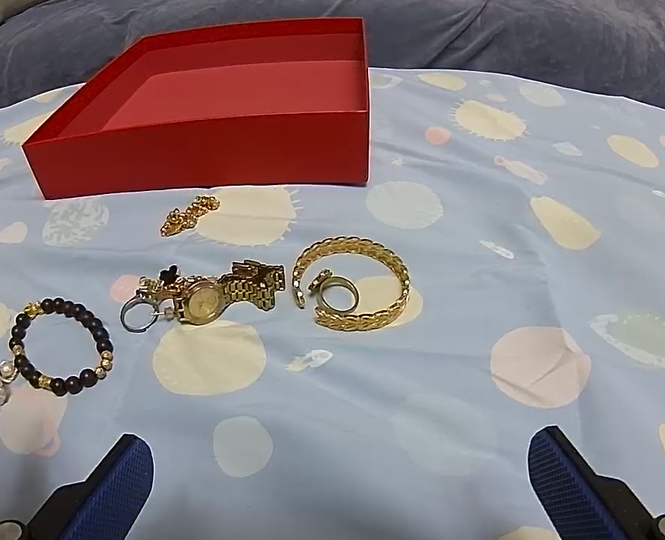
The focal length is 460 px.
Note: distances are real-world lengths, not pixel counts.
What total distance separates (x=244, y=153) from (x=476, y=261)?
0.149 metres

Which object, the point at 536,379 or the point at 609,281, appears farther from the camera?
the point at 609,281

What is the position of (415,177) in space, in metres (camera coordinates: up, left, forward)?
(0.061, -0.055, 0.297)

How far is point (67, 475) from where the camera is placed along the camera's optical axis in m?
0.153

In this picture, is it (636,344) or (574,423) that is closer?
(574,423)

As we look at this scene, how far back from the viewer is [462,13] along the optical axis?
76.1cm

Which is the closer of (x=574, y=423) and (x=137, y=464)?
(x=137, y=464)

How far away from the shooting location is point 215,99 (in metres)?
0.392

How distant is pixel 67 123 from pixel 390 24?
2.136ft

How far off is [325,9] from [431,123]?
563 mm

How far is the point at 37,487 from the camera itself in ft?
0.485

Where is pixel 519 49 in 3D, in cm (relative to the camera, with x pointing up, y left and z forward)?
(43.3, -35.9, 77.3)

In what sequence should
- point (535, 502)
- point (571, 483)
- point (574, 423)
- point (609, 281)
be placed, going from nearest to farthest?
1. point (571, 483)
2. point (535, 502)
3. point (574, 423)
4. point (609, 281)

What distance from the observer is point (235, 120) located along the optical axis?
0.836ft

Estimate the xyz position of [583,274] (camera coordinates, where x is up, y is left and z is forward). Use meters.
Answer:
(-0.001, -0.140, 0.231)

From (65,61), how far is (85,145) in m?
0.773

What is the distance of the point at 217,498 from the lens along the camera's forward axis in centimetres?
15.1

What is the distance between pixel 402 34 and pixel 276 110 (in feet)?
1.772

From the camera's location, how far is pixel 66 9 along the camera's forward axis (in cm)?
85.0

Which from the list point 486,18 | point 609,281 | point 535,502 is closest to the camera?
point 535,502

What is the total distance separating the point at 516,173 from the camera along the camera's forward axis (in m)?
0.301

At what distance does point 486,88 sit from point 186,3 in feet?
2.217

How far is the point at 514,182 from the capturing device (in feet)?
0.952
